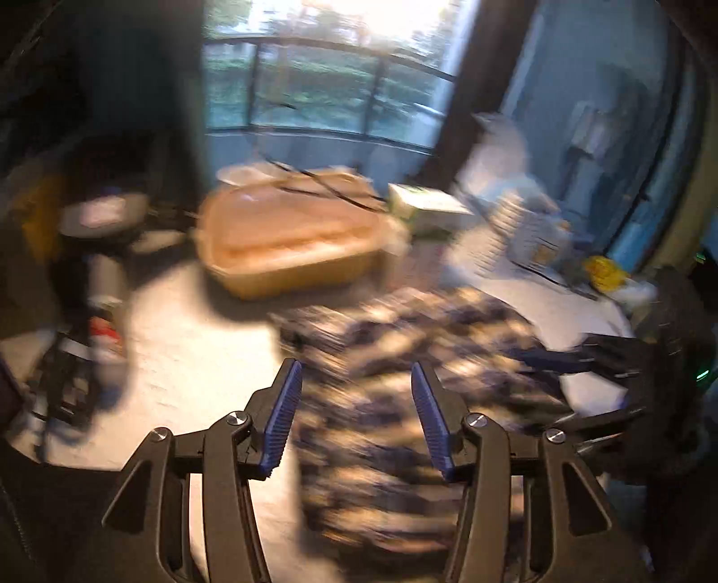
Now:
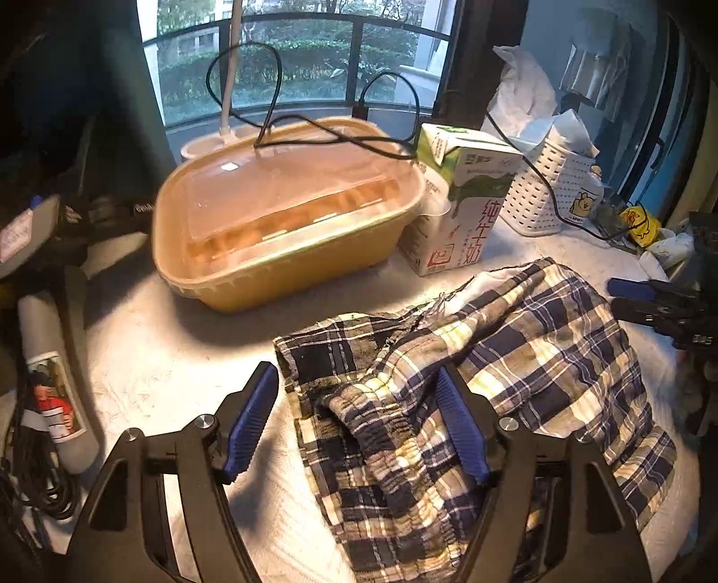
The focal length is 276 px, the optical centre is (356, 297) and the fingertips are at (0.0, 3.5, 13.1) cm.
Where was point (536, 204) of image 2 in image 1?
[494, 251]
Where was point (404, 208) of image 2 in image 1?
[372, 247]
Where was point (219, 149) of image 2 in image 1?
[253, 183]
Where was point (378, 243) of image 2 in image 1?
[353, 268]
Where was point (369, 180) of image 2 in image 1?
[352, 225]
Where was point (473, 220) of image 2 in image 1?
[429, 260]
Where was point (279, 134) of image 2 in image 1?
[297, 180]
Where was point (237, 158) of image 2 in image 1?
[265, 194]
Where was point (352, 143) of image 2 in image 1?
[342, 198]
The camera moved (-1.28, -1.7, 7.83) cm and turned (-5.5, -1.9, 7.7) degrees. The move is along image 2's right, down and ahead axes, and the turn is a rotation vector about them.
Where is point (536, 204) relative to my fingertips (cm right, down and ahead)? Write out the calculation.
Match in image 1: (494, 251)
Lens distortion: too large to triangulate
Depth by eye ≈ 23.8 cm
Right of the camera ≈ 19.3 cm
Down from the camera ≈ -9.9 cm
Offset = (right, down, depth) - fingertips = (19.3, -9.9, 23.8) - (0.0, 3.5, 13.1) = (19.3, -13.4, 10.7) cm
Between the fingers? no
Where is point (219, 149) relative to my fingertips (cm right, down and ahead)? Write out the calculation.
Match in image 1: (253, 183)
Lens distortion: too large to triangulate
Depth by eye ≈ 15.8 cm
Right of the camera ≈ -9.7 cm
Down from the camera ≈ -10.5 cm
Offset = (right, down, depth) - fingertips = (-9.7, -10.5, 15.8) - (0.0, 3.5, 13.1) = (-9.7, -14.0, 2.7) cm
Between the fingers? no
